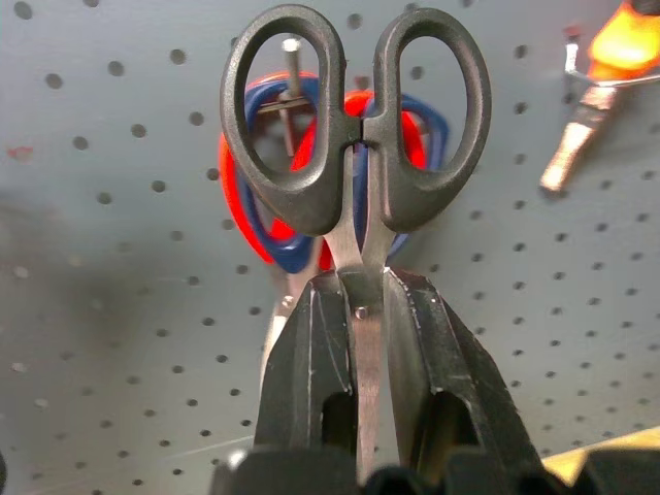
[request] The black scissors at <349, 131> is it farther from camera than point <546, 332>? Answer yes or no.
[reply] No
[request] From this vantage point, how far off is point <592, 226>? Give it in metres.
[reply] 0.218
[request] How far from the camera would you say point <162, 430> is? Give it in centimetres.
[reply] 23.3
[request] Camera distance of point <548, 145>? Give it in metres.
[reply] 0.195
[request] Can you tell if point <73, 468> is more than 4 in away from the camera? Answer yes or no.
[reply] Yes
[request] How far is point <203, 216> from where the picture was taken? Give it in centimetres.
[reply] 18.5
